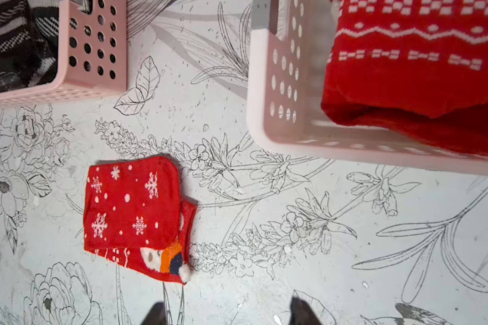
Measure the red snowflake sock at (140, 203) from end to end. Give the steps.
Physical size ≈ 10.3 cm
Endpoints: (133, 269), (145, 159)
Size in pixels = √((145 - 133)² + (269 - 159)²) = 111 px
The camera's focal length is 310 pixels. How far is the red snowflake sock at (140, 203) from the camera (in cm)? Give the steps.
Distance = focal length × physical size / size in pixels = 310 × 10.3 / 111 = 28.8 cm
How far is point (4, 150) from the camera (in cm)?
40.4
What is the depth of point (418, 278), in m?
0.213
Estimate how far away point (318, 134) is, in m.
0.234
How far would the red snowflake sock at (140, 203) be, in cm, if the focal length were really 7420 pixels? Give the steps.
Distance = focal length × physical size / size in pixels = 7420 × 10.3 / 111 = 688.5 cm
